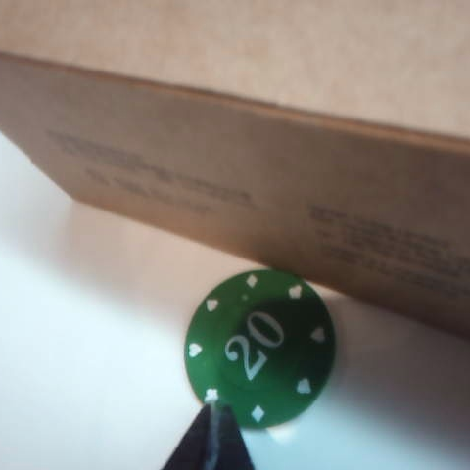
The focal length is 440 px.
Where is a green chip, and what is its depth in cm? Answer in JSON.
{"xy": [259, 342], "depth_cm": 11.1}
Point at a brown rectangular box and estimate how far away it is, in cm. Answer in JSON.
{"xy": [210, 121], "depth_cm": 6.7}
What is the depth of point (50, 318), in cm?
13.3
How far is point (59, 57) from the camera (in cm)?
7.5
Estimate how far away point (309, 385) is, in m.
0.104
